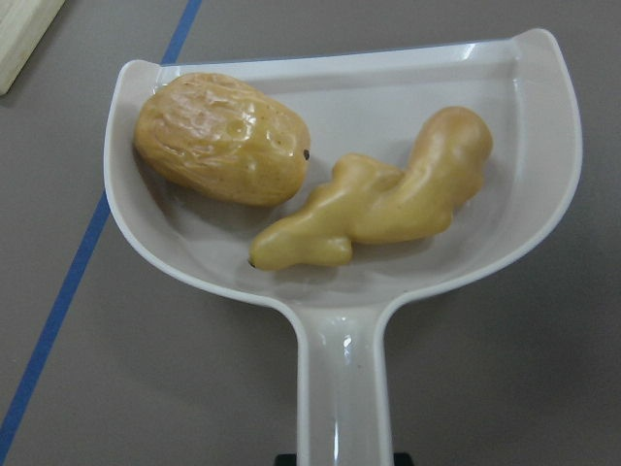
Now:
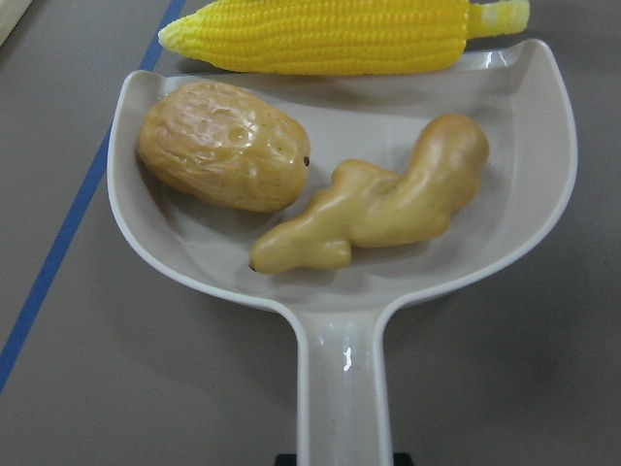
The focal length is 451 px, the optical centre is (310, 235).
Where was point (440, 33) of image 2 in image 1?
moved
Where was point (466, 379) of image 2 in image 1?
[469, 372]
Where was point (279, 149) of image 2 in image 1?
[279, 142]
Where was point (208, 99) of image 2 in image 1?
moved
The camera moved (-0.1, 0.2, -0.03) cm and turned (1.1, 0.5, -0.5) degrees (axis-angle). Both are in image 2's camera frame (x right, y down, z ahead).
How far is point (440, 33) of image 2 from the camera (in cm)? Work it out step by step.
Match in image 1: it moved, so can't triangulate
Depth ≈ 23.2 cm
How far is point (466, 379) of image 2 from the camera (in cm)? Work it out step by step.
Match in image 1: (469, 372)
Lens distortion: small
Without the rotation = (469, 372) rotated by (-1.1, -0.5, 0.5) degrees = (464, 382)
Parallax in y = 382 - 379 = 3 px, too small to triangulate
Depth ≈ 22.5 cm
